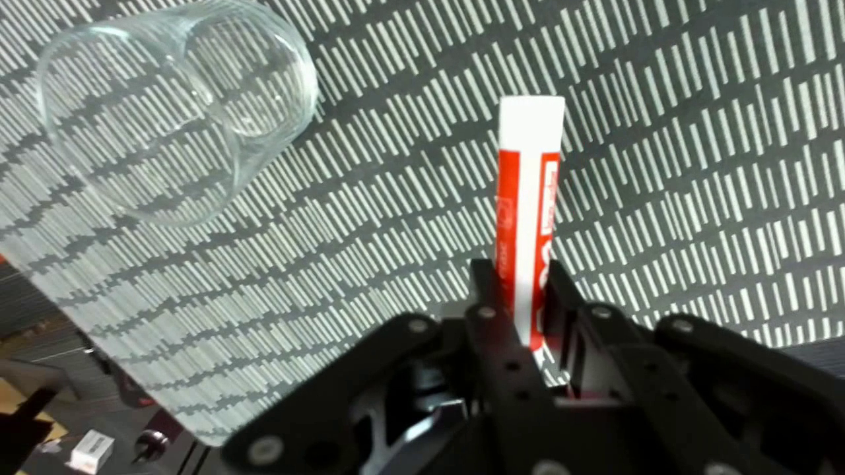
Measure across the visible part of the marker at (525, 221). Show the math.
Actual size ≈ 1.7 cm
Endpoints: (496, 219), (553, 224)
Size in pixels = √((553 − 496)² + (224 − 219)²) = 57 px
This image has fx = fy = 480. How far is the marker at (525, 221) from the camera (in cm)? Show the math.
Depth = focal length × actual size / size in pixels = 480 × 1.7 / 57 = 14.3 cm
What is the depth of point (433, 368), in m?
0.12
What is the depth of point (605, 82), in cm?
22.1
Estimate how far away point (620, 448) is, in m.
0.09
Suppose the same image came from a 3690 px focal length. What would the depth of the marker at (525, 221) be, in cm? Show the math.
Depth = focal length × actual size / size in pixels = 3690 × 1.7 / 57 = 110.1 cm
